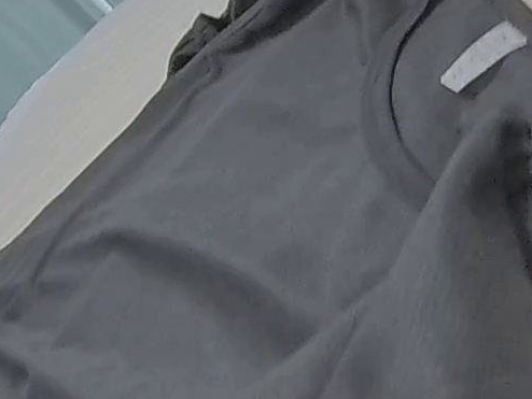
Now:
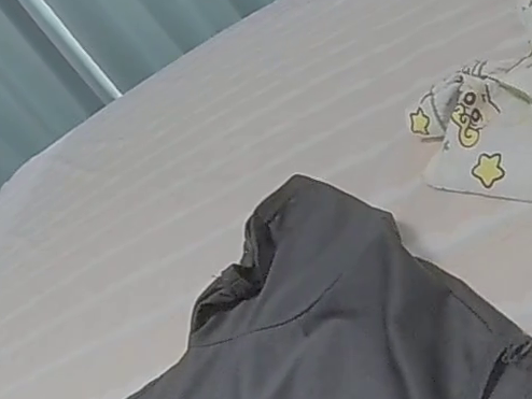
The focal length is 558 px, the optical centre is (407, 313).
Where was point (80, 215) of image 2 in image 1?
[70, 95]
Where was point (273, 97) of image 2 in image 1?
out of view
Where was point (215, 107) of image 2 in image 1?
out of view
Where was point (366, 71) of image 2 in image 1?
out of view
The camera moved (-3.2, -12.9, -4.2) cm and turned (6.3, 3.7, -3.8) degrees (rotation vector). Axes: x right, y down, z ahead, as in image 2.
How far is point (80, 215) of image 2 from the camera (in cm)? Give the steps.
In image 1: (70, 95)
Lens distortion: too large to triangulate
Depth by eye ≈ 75.7 cm
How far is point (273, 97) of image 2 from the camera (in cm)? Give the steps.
In image 1: out of view, so can't triangulate
Depth by eye ≈ 68.0 cm
